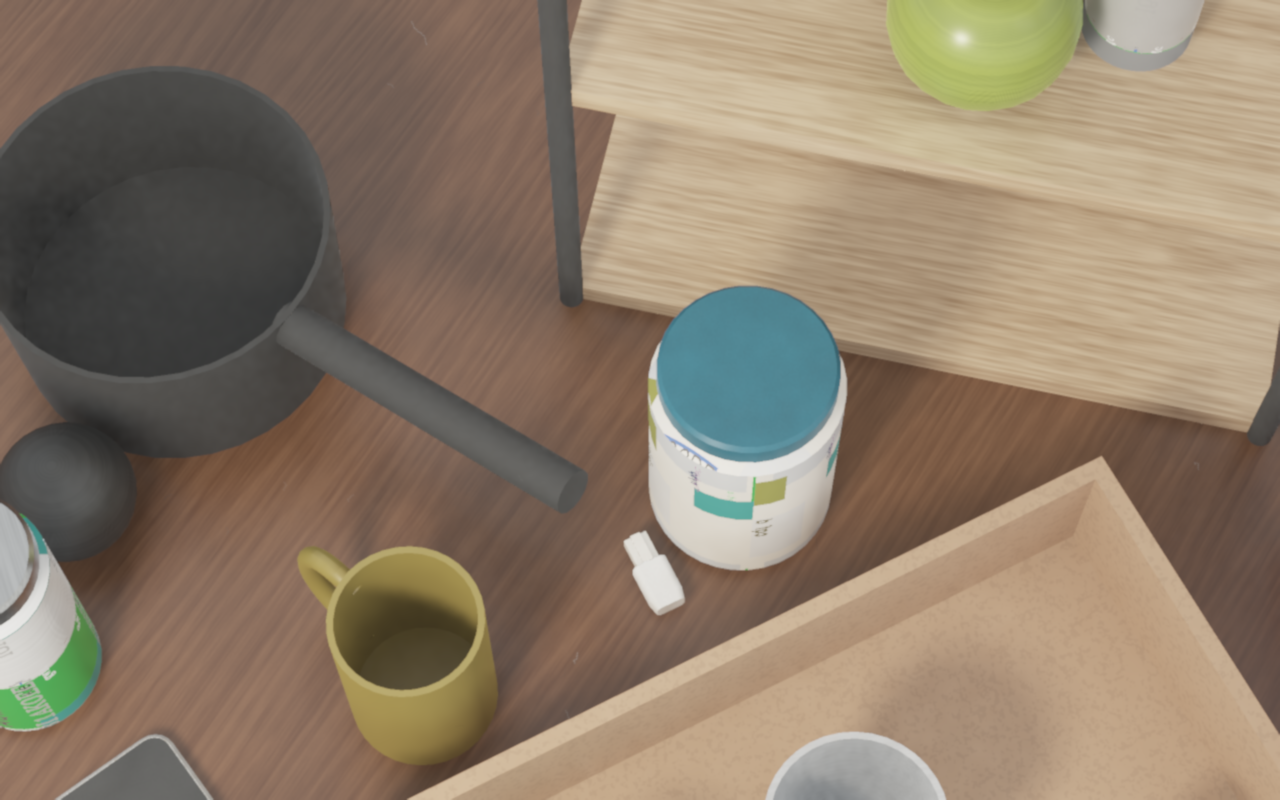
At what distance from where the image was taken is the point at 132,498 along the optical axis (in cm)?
127.1

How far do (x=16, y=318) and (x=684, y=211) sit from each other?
338mm

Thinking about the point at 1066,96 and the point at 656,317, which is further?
the point at 656,317

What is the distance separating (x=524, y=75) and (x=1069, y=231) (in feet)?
0.971

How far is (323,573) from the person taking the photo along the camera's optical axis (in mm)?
1200

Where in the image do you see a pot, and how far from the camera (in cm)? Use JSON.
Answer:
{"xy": [195, 269], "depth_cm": 135.7}

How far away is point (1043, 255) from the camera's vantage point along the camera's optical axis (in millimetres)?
1348

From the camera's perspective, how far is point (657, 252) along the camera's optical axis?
1.350m

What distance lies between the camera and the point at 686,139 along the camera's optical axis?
4.515 feet

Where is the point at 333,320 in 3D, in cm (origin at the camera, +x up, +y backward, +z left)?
(3.9, -131.6, 15.1)

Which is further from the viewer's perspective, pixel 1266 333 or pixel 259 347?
pixel 1266 333

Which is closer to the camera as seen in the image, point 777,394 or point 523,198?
point 777,394

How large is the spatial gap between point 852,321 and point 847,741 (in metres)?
0.246

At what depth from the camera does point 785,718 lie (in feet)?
4.133

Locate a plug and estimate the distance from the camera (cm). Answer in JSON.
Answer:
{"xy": [654, 574], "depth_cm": 128.0}

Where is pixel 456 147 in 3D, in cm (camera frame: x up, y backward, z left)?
(13.1, -139.0, 9.5)

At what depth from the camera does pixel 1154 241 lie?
53.17 inches

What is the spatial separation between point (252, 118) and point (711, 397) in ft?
0.981

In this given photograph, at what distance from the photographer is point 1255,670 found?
1271mm
